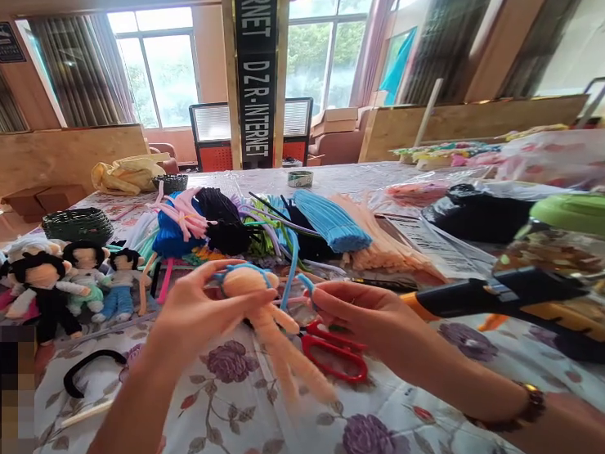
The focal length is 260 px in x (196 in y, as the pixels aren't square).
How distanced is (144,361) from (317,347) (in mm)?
192

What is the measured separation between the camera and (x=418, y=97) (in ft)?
8.42

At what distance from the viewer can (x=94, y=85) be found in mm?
1879

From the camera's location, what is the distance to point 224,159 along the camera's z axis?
2766 mm

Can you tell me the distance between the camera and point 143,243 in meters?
0.42

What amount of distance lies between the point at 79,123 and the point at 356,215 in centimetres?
288.5

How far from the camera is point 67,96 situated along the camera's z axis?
5.898ft

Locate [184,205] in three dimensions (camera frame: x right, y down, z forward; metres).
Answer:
(-0.216, -0.055, 0.449)

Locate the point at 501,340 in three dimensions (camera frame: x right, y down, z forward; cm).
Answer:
(19.9, 16.0, 34.7)

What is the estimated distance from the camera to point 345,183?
38.82 inches

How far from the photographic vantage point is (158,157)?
874 mm

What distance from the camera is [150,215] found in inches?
21.41

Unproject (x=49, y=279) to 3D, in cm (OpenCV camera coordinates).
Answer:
(-29.6, 8.5, 24.0)

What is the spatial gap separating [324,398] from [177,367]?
0.11 meters

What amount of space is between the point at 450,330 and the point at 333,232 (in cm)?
20.5

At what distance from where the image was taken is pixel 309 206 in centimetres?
57.4
